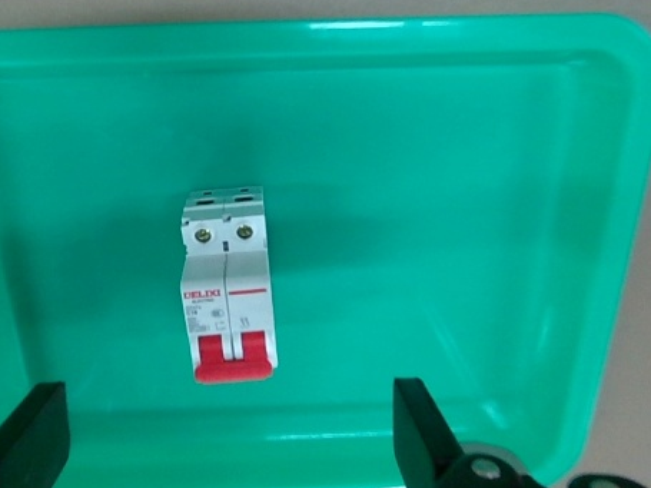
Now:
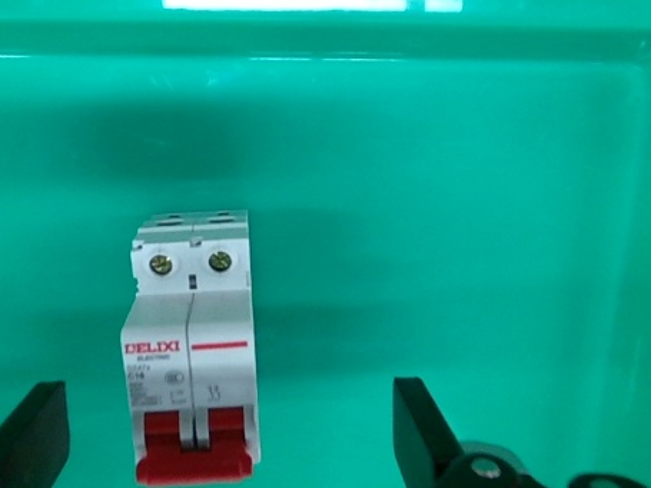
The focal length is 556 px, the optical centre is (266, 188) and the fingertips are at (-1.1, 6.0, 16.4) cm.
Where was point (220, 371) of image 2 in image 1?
[248, 308]
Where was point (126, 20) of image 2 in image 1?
[166, 60]
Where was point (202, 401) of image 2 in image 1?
[236, 328]
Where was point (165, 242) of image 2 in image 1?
[205, 219]
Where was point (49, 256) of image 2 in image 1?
[117, 225]
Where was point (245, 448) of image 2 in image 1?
[267, 358]
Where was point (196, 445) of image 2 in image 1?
[234, 357]
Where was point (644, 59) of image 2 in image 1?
[569, 64]
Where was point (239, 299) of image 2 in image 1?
[259, 258]
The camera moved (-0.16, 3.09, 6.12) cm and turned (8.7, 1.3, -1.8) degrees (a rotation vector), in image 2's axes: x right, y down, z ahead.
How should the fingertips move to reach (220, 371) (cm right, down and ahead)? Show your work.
Match in image 1: (248, 308)
Lens distortion: small
Without the rotation = (248, 308) rotated by (-8.7, -1.3, 1.8) degrees = (229, 399)
Shift in y = 399 − 371 = 28 px
Pixels from centre = 399 − 188 = 211 px
Depth = (focal length × move down − pixels from centre × move ahead) ÷ shift = (556 × 3.09 − 211 × 6.12) ÷ 28 = (1718.04 − 1291.32) ÷ 28 = 426.72 ÷ 28 = 15.2 cm
Right of the camera = (x − centre x) × depth ÷ focal length = (220 − 266) × 15.2 ÷ 556 = -1.3 cm
Down from the camera = (y − centre y) × depth ÷ focal length = (371 − 188) × 15.2 ÷ 556 = 5.0 cm
Offset = (right, down, depth) − fingertips = (-1.3, 5.0, 15.2) − (-1.1, 6.0, 16.4) = (-0.2, -1.0, -1.2) cm
Is that point where the fingertips would close? yes
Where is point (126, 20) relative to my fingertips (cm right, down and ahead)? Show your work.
Match in image 1: (166, 60)
Lens distortion: small
Without the rotation = (166, 60) rotated by (-8.7, -1.3, 1.8) degrees = (158, 143)
Shift in y = 143 − 20 = 123 px
Pixels from centre = 143 − 188 = -45 px
Depth = (focal length × move down − pixels from centre × move ahead) ÷ shift = (556 × 3.09 − (-45) × 6.12) ÷ 123 = (1718.04 − (-275.4)) ÷ 123 = 1993.44 ÷ 123 = 16.2 cm
Right of the camera = (x − centre x) × depth ÷ focal length = (126 − 266) × 16.2 ÷ 556 = -4.1 cm
Down from the camera = (y − centre y) × depth ÷ focal length = (20 − 188) × 16.2 ÷ 556 = -4.9 cm
Offset = (right, down, depth) − fingertips = (-4.1, -4.9, 16.2) − (-1.1, 6.0, 16.4) = (-3.0, -10.9, -0.2) cm
Is that point where the fingertips would close? no
